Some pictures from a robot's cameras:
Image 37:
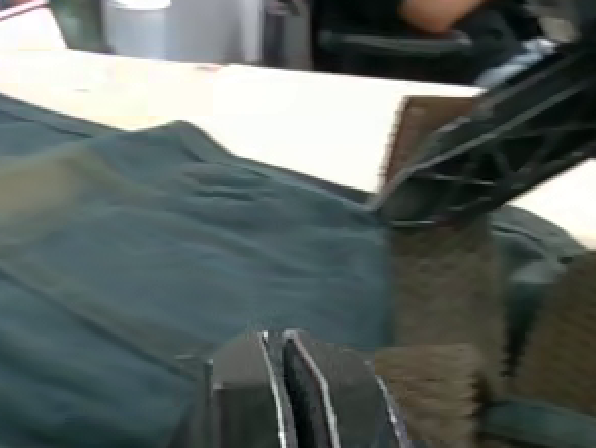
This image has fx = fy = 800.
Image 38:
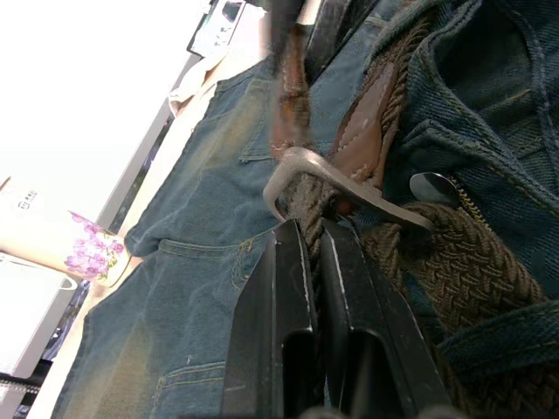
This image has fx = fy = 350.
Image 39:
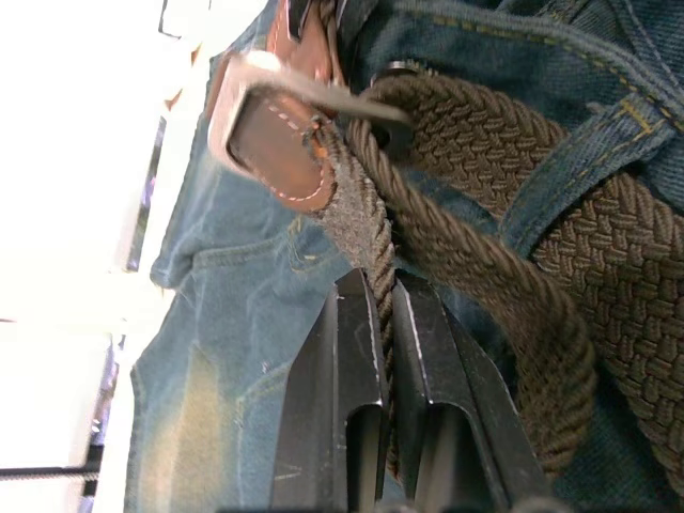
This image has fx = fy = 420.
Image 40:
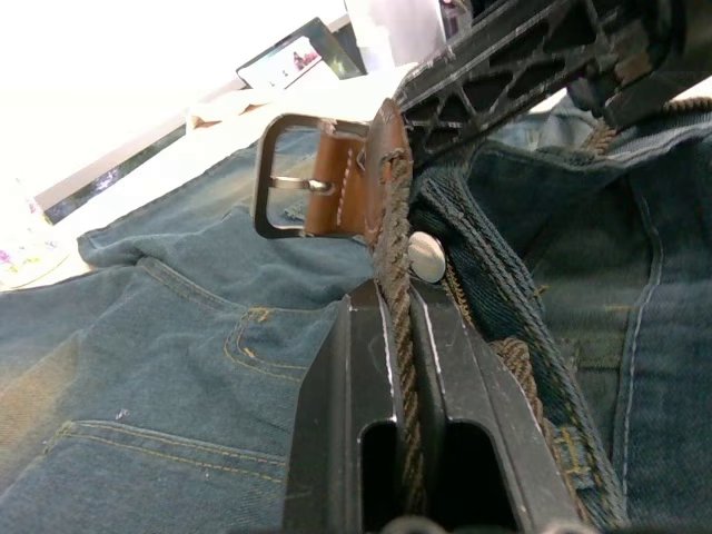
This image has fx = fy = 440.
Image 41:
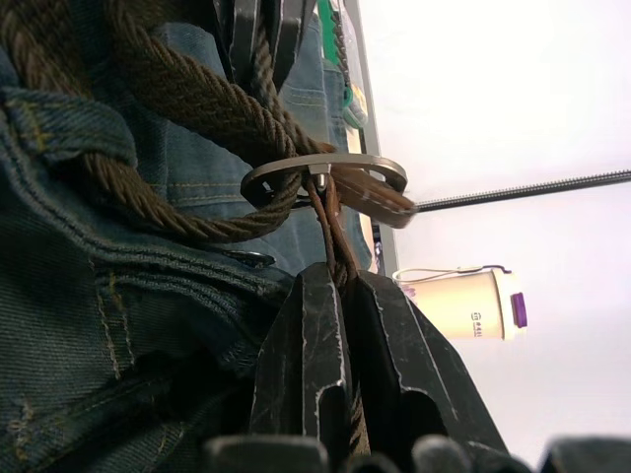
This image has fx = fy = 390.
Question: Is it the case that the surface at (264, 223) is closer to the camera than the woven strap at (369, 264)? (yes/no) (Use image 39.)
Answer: no

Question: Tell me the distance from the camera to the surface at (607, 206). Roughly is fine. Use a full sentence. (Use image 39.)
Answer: Along the camera's viewing axis, the surface at (607, 206) is 3 inches out.

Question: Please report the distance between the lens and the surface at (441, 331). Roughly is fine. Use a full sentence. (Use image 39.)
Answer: The surface at (441, 331) is at a depth of 3 inches.

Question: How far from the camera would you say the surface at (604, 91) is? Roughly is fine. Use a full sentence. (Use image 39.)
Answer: The surface at (604, 91) has a depth from the camera of 4 inches.

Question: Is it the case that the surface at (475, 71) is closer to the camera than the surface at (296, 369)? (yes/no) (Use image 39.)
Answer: no

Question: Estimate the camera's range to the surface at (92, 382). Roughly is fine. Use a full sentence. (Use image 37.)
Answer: Seen from the camera, the surface at (92, 382) lies at a depth of 9 inches.

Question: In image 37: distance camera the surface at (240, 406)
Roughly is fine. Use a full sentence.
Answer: The surface at (240, 406) lies at roughly 3 inches from the camera.

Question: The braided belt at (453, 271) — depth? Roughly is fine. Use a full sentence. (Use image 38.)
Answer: From the lens, the braided belt at (453, 271) is about 3 inches away.

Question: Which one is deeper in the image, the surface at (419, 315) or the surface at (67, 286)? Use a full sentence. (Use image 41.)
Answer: Depth comparison of the surface at (67, 286) and the surface at (419, 315): the farther is the surface at (67, 286).

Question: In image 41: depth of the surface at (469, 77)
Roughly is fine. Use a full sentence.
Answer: Seen from the camera, the surface at (469, 77) lies at a depth of 29 inches.

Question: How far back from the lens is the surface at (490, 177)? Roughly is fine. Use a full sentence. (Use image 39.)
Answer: The range from the camera to the surface at (490, 177) is 4 inches.

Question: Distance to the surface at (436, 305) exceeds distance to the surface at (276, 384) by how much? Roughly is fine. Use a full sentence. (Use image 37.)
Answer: Compared with the surface at (276, 384), the surface at (436, 305) is farther from the lens by 6 inches.

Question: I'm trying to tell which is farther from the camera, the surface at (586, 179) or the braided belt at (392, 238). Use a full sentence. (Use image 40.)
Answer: Out of the surface at (586, 179) and the braided belt at (392, 238), the one further from the camera is the surface at (586, 179).

